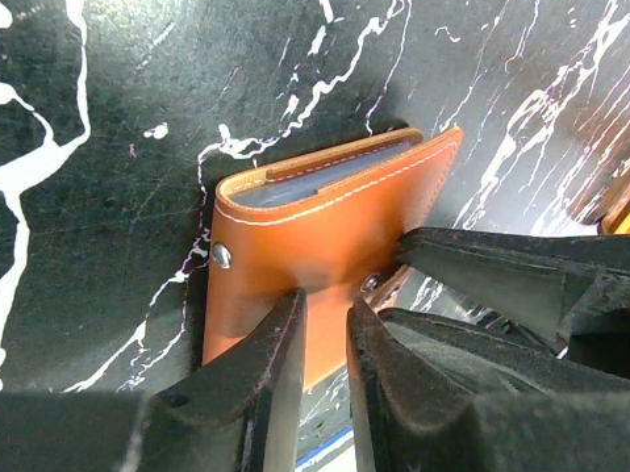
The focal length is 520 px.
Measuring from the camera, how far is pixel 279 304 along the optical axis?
0.133 m

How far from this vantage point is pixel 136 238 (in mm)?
112

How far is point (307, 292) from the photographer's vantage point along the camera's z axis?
145mm

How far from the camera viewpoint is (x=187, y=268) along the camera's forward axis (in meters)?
0.130

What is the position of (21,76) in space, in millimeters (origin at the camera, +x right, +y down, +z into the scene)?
(-42, -23, 75)

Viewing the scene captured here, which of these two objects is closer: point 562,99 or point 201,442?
point 201,442

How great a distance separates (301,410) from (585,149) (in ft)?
0.762

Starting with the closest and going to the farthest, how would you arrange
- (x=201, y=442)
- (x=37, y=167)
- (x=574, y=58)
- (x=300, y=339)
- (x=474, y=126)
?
(x=201, y=442) → (x=37, y=167) → (x=300, y=339) → (x=474, y=126) → (x=574, y=58)

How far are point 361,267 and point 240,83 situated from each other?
7.3cm

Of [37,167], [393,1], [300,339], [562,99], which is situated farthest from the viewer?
[562,99]

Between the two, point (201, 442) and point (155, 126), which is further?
point (155, 126)

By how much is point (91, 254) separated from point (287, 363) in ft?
0.150

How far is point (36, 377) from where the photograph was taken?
4.72 inches

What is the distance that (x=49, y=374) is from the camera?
12.2cm

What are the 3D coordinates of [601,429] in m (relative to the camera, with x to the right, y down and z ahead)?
(0.018, 0.012, 0.032)

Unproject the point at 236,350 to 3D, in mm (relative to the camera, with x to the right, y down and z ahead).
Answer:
(-15, 22, 99)

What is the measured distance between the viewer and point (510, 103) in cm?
19.3

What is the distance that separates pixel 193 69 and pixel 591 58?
0.637 ft

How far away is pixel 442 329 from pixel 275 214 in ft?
0.203

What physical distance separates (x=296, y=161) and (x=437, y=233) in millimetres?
53

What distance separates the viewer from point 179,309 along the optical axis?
0.460ft

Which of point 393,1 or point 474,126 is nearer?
point 393,1

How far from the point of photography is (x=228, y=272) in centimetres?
12.5
